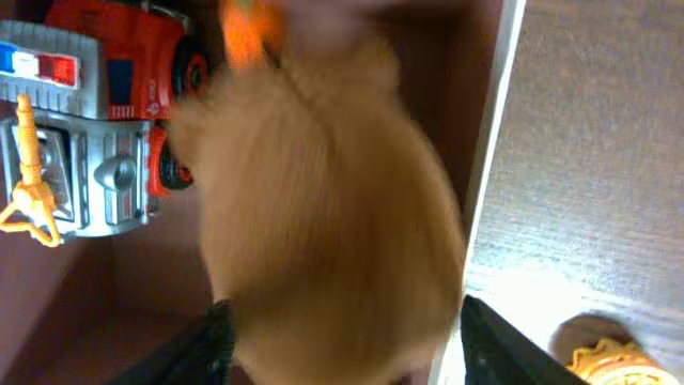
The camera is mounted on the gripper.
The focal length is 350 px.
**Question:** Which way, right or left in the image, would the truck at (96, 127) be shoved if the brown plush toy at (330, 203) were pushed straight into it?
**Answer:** left

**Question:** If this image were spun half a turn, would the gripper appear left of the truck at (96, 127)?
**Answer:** yes

